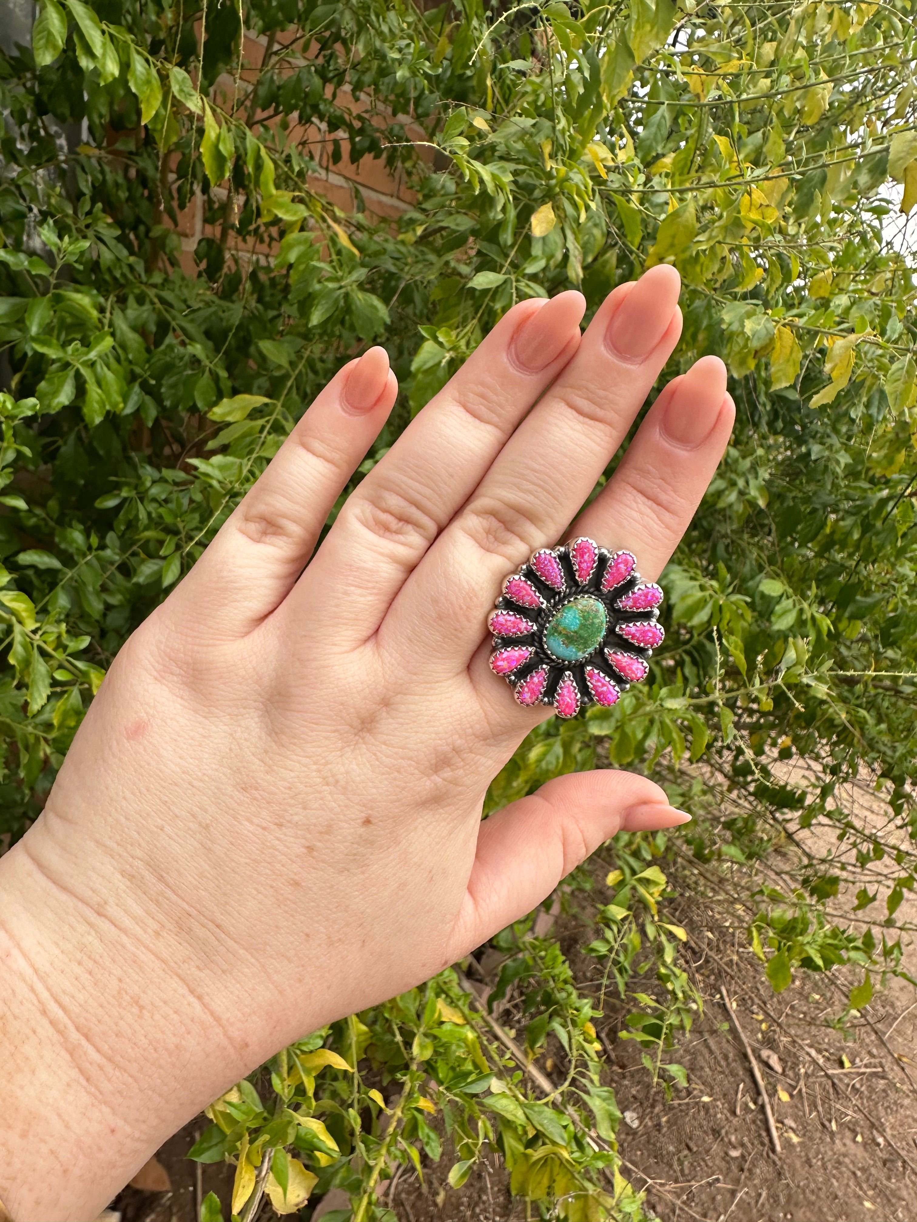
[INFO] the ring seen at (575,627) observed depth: 21.0 cm
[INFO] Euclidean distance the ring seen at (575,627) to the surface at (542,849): 5.6 cm
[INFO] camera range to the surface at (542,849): 23.9 cm
